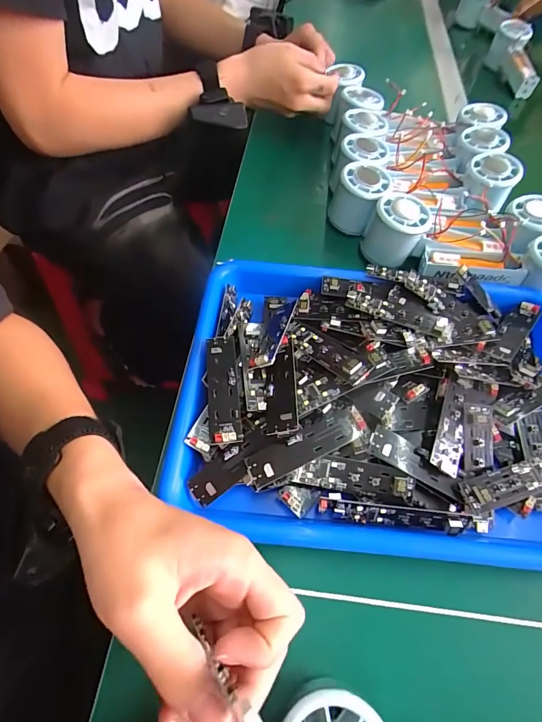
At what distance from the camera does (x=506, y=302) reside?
38.0cm

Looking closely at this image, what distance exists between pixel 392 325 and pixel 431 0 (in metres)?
0.876

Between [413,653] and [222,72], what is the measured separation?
1.998ft

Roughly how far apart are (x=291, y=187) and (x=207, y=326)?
26.6cm

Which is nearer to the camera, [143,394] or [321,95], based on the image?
[321,95]

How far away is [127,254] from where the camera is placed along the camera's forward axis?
59.2cm

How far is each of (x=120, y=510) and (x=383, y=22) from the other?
1.081 m

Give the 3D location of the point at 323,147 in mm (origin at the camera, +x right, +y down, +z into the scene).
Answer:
(70, -286, 521)

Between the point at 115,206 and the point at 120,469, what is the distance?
0.451m

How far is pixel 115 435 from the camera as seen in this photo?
0.268m

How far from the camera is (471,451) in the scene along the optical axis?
29.6 cm

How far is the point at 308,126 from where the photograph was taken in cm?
52.4

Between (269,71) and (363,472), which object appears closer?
(363,472)

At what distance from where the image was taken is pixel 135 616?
0.167 metres

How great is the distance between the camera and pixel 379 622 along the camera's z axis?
26.1cm

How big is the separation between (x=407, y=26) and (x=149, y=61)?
586 mm

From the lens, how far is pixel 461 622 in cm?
26.3

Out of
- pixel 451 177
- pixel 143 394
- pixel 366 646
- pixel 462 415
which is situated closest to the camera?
pixel 366 646

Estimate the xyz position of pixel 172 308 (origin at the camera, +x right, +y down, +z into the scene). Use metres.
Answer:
(-0.176, -0.093, 0.691)

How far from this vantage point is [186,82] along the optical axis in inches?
18.50

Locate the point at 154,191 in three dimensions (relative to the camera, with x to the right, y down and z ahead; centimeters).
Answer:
(-17.7, -25.8, 59.1)

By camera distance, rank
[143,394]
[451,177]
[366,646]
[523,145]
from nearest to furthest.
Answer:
1. [366,646]
2. [451,177]
3. [143,394]
4. [523,145]

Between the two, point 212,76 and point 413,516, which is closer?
point 413,516
